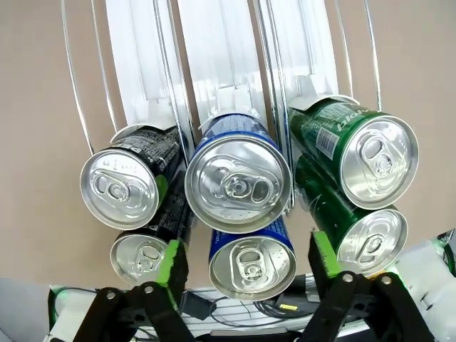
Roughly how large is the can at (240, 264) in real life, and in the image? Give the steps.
Actual span ≈ 4.9 cm
Endpoints: (208, 270), (294, 254)
Span in pixels = √((294 - 208)² + (270 - 254)²) = 87 px
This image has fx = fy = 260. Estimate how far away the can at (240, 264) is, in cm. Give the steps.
Depth = focal length × actual span / span in pixels = 260 × 4.9 / 87 = 14.6 cm
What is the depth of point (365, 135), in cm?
11.4
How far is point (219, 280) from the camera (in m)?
0.14
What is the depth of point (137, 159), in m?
0.14
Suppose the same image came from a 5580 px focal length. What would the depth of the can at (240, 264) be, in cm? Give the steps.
Depth = focal length × actual span / span in pixels = 5580 × 4.9 / 87 = 314.3 cm
